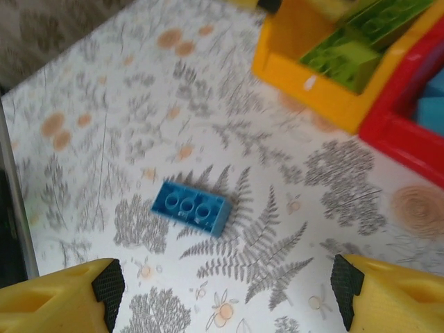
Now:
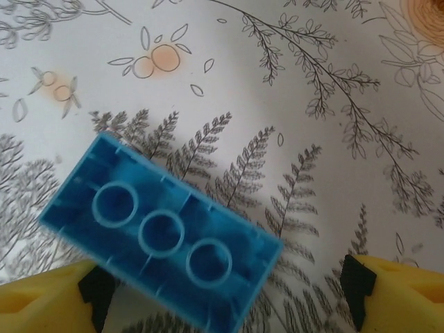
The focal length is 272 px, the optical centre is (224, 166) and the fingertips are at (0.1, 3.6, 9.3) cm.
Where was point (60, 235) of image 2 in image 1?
[156, 213]
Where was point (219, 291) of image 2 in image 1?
[207, 220]
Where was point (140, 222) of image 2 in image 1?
[180, 204]
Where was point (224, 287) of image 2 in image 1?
[208, 219]
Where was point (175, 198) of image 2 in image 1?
[192, 195]
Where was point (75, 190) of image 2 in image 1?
[159, 200]
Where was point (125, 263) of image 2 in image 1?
[176, 217]
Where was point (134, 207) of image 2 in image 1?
[177, 200]
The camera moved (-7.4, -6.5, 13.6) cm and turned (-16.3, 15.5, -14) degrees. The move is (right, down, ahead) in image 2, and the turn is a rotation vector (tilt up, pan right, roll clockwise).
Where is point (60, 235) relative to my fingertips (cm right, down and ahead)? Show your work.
Match in image 1: (156, 213)
Lens distortion: small
Without the rotation = (156, 213) rotated by (16.3, -15.5, 14) degrees = (69, 106)
Shift in y = 106 - 235 = -129 px
Pixels from centre = 106 - 166 = -60 px
Depth = (focal length * move down - pixels from centre * move ahead) / shift = (272 * (-6.5) - (-60) * 13.6) / (-129) = (-1768 - (-816)) / (-129) = -952 / (-129) = 7.4 cm
Right of the camera = (x - centre x) * depth / focal length = (60 - 224) * 7.4 / 272 = -4.5 cm
Down from the camera = (y - centre y) * depth / focal length = (235 - 166) * 7.4 / 272 = 1.9 cm
Offset = (right, down, depth) - fingertips = (-4.5, 1.9, 7.4) - (0.1, 3.6, 9.3) = (-4.6, -1.7, -1.9) cm
Between the fingers? no
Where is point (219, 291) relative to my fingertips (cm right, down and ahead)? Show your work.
Match in image 1: (207, 220)
Lens distortion: small
Without the rotation = (207, 220) rotated by (16.3, -15.5, 14) degrees = (127, 128)
Shift in y = 128 - 291 = -163 px
Pixels from centre = 128 - 166 = -38 px
Depth = (focal length * move down - pixels from centre * move ahead) / shift = (272 * (-6.5) - (-38) * 13.6) / (-163) = (-1768 - (-516.8)) / (-163) = -1251.2 / (-163) = 7.7 cm
Right of the camera = (x - centre x) * depth / focal length = (219 - 224) * 7.7 / 272 = -0.1 cm
Down from the camera = (y - centre y) * depth / focal length = (291 - 166) * 7.7 / 272 = 3.5 cm
Offset = (right, down, depth) - fingertips = (-0.1, 3.5, 7.7) - (0.1, 3.6, 9.3) = (-0.2, -0.1, -1.6) cm
Between the fingers? yes
